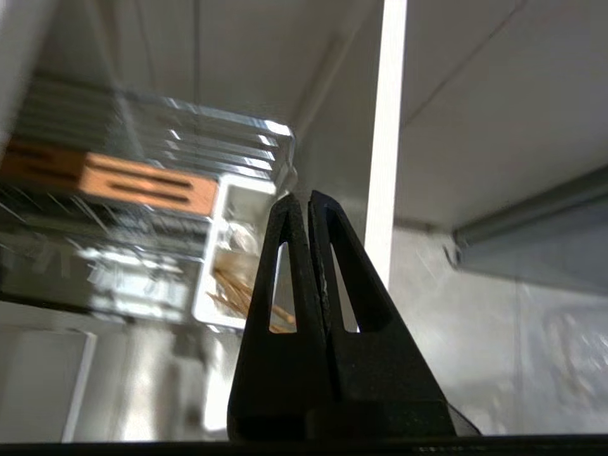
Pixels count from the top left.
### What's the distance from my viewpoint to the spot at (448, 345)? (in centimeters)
Around 112.5cm

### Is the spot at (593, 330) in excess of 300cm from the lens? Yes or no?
No

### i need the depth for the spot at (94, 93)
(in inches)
Around 19.9in

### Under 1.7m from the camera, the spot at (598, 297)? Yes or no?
Yes

